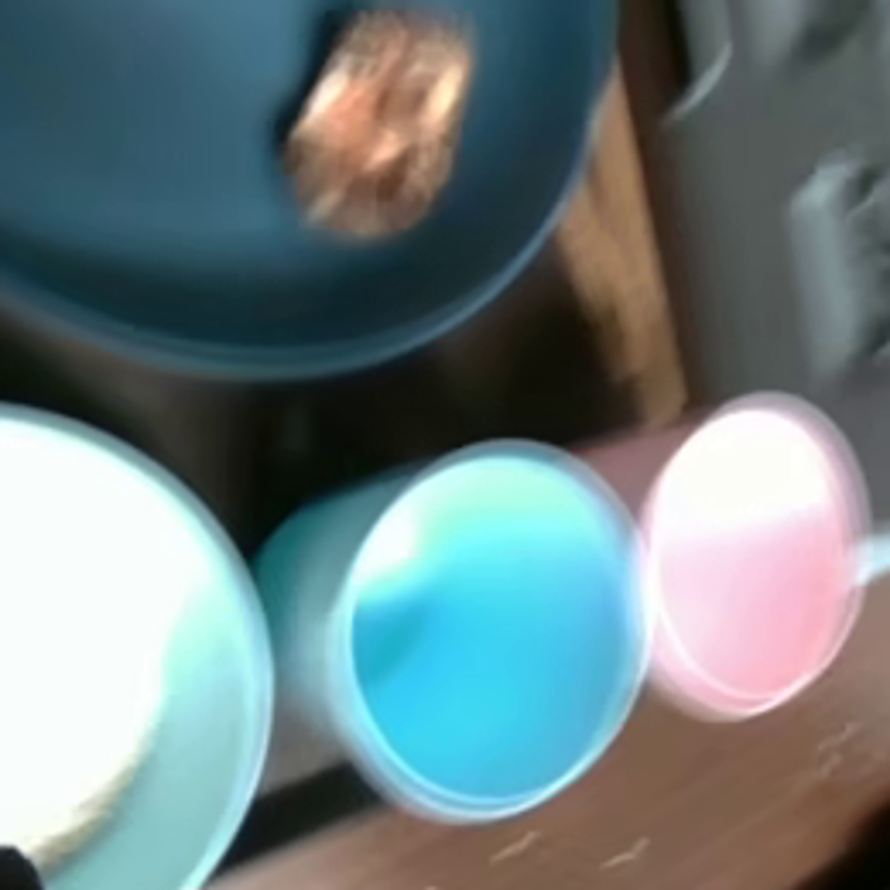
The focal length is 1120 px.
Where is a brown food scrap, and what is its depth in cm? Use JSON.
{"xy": [371, 155], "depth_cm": 28.6}
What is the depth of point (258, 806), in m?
0.288
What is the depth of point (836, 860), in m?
0.422
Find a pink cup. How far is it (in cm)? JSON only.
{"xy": [744, 487], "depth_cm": 27.7}
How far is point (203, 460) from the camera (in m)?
0.279
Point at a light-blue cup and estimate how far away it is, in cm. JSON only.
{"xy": [453, 573], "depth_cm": 30.1}
